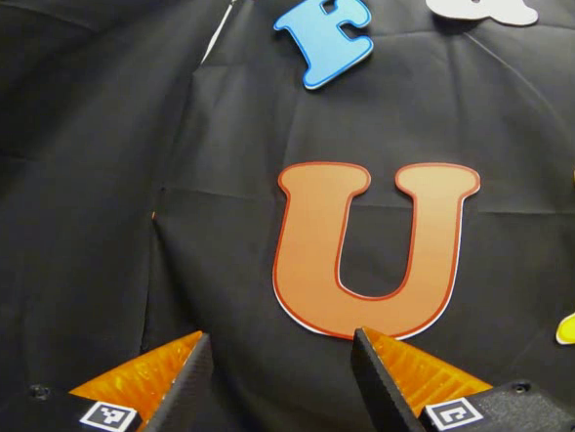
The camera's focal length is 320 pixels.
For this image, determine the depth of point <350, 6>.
51.5 centimetres.
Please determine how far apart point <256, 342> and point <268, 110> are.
46.0 centimetres.
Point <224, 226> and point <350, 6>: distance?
58.6 centimetres.
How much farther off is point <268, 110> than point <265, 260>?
9.4 centimetres.
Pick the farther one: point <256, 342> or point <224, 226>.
Point <224, 226>.
